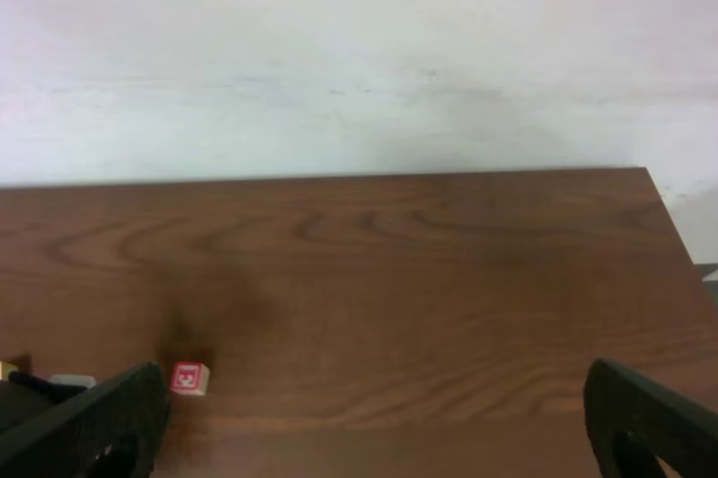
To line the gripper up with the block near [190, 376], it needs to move 19.8 cm to the left.
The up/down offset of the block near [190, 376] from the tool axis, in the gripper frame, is 26.7 cm down.
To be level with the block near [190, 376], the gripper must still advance 29.5 cm.
